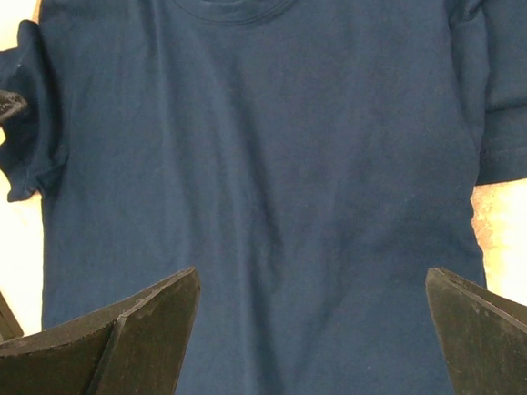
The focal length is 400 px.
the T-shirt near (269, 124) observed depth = 0.311 meters
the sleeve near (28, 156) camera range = 0.419 meters
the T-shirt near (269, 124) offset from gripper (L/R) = Left by 0.034 meters
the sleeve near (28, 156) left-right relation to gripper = Left
